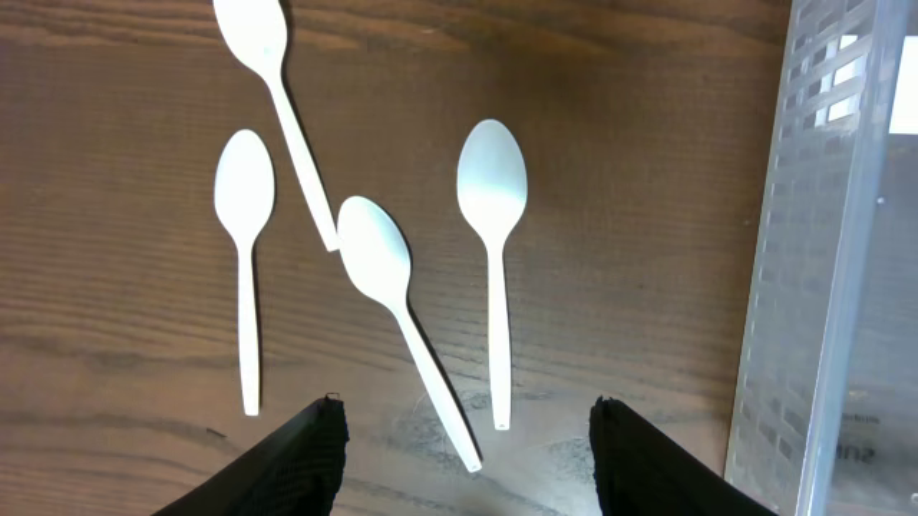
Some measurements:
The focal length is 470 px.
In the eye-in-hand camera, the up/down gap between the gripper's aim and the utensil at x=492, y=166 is 0.007 m up.
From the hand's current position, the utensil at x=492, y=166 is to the right.
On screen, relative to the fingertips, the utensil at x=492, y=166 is higher.
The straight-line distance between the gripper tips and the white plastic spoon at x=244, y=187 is 0.228 m.
